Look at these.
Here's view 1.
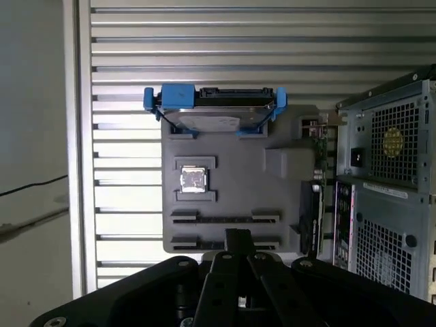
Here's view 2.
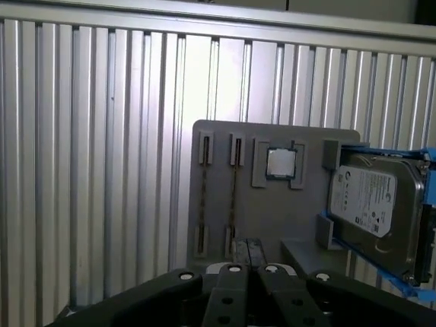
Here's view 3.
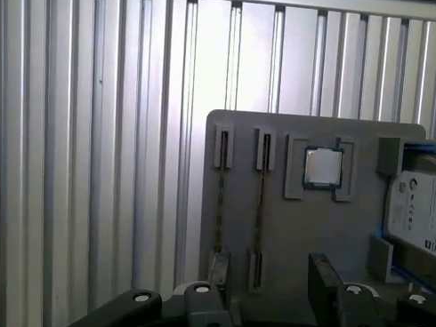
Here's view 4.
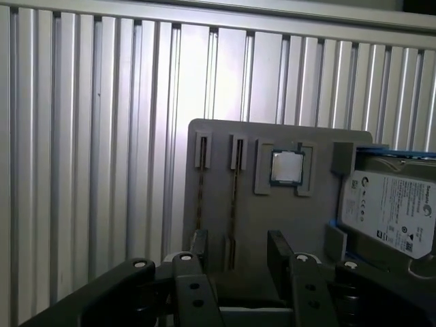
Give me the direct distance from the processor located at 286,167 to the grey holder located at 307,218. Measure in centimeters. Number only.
6.6
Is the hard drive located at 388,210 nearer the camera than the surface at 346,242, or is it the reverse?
hard drive located at 388,210
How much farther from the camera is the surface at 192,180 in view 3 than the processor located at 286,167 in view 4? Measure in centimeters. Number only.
4.2
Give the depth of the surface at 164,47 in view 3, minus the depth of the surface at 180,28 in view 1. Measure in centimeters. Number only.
-5.0
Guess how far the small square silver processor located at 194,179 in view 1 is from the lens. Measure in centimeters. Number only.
35.8
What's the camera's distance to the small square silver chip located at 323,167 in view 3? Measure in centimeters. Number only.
30.5
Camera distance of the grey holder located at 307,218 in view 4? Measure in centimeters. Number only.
29.9
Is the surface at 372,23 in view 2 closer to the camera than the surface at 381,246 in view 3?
No.
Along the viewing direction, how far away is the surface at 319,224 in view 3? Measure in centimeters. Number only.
31.9
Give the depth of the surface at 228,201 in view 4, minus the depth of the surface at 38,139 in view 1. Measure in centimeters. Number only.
-89.3
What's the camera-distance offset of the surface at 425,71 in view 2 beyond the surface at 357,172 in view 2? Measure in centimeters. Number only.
6.5
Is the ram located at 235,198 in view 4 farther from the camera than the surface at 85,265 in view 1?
No.
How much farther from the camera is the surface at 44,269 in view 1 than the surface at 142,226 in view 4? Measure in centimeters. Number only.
90.6
